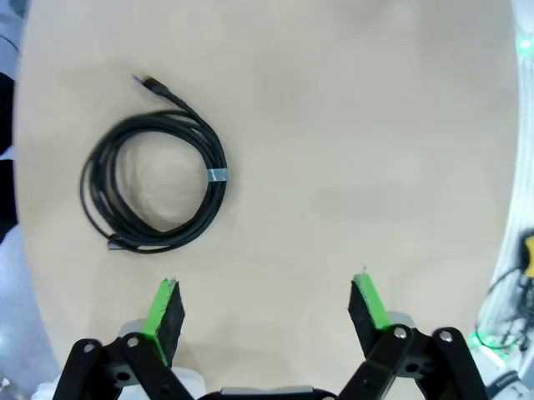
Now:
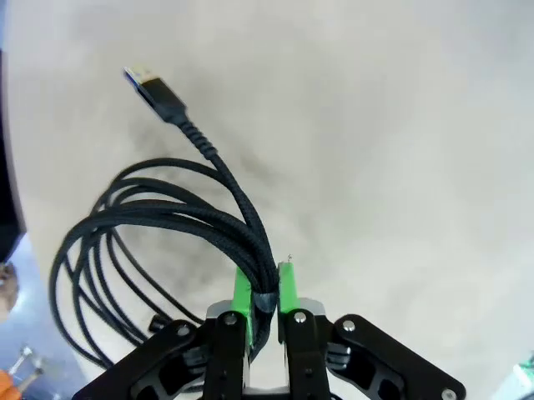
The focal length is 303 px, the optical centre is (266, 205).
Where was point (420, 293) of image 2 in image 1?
[332, 229]
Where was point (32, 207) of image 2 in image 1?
[24, 169]
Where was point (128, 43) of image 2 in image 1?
[104, 45]
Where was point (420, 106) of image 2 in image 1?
[300, 71]
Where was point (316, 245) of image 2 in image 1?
[233, 182]
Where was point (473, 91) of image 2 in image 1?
[345, 57]
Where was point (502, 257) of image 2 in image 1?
[410, 197]
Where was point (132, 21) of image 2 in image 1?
[108, 30]
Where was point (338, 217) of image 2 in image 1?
[247, 158]
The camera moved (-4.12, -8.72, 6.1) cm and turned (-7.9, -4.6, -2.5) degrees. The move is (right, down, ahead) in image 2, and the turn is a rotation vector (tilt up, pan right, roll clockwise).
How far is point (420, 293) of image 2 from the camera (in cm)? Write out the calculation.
Match in image 1: (332, 229)
Lens distortion: too large to triangulate
Depth by eye ≈ 22.5 cm
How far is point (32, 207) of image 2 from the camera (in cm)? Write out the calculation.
Match in image 1: (24, 169)
Lens distortion: too large to triangulate
Depth by eye ≈ 20.4 cm
